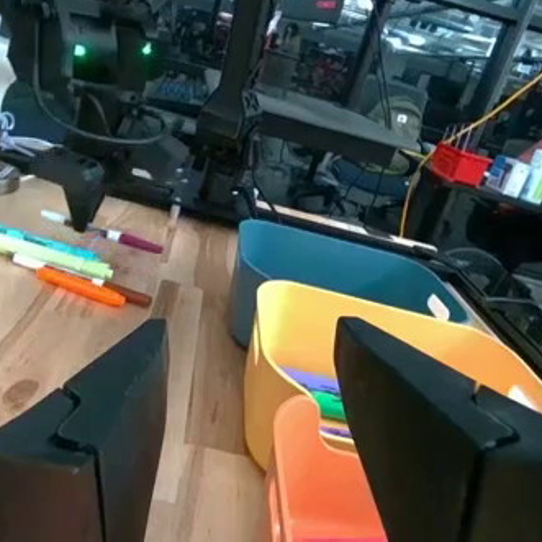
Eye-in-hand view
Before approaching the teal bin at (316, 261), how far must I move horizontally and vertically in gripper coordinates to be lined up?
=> right: 10 cm, then down: 14 cm
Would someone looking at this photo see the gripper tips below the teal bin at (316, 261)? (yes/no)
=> yes
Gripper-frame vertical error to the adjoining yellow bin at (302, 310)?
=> down: 13 cm
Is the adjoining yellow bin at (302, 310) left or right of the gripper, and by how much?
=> right: 7 cm
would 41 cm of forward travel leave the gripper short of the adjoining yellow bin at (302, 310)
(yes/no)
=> no
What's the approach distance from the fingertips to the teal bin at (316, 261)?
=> 38 cm
